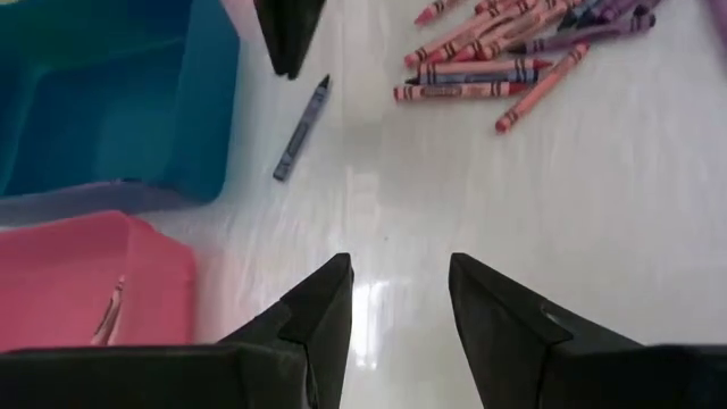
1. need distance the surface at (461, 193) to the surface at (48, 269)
I'd say 13.3 inches.
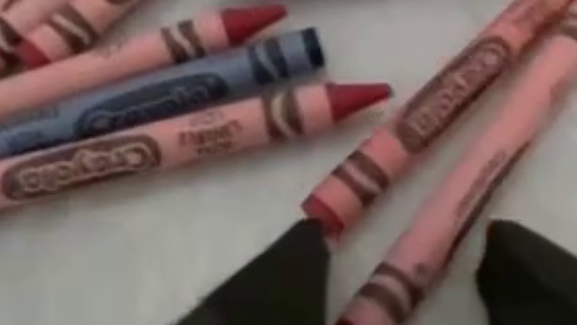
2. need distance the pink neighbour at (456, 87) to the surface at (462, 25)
I'd say 0.7 inches.
